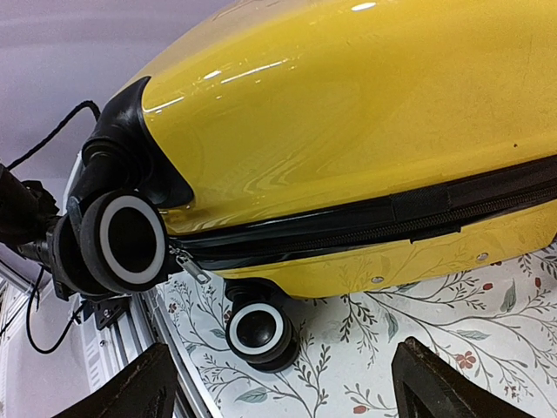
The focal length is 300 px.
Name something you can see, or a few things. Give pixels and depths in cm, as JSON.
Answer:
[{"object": "wheel", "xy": [131, 239], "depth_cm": 13.6}]

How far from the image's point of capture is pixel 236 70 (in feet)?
0.374

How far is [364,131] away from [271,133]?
0.041 metres

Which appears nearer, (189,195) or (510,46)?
(510,46)

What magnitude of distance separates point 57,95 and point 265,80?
0.574 m

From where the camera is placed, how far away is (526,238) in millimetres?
175

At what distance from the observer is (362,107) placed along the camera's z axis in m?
0.116

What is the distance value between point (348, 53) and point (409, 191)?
0.075 m

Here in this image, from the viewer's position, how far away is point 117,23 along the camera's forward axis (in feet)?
1.478

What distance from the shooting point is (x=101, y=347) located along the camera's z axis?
0.345 m

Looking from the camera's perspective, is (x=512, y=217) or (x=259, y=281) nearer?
(x=512, y=217)

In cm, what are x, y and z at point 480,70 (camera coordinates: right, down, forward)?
(8.2, -5.6, 9.3)

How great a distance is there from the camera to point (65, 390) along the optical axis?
0.312 meters

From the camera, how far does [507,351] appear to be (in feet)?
0.539

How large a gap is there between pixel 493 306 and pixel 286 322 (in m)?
0.175

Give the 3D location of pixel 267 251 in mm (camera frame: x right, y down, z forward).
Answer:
(-8, 27, 185)

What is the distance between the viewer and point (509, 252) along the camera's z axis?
0.187 meters

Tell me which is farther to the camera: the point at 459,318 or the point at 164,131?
the point at 459,318
